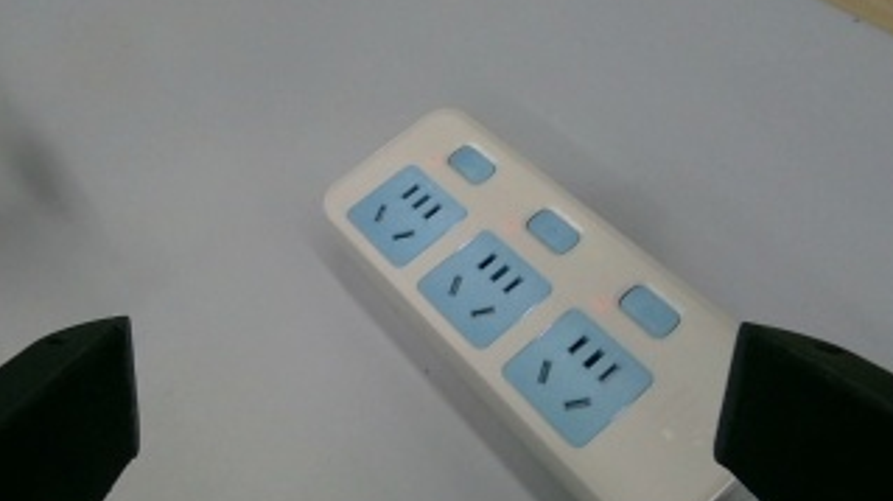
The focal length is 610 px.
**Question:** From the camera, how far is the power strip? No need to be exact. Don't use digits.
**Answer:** twenty centimetres

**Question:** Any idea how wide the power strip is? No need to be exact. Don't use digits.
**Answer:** seven centimetres

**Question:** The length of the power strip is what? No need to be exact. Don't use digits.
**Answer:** sixteen centimetres

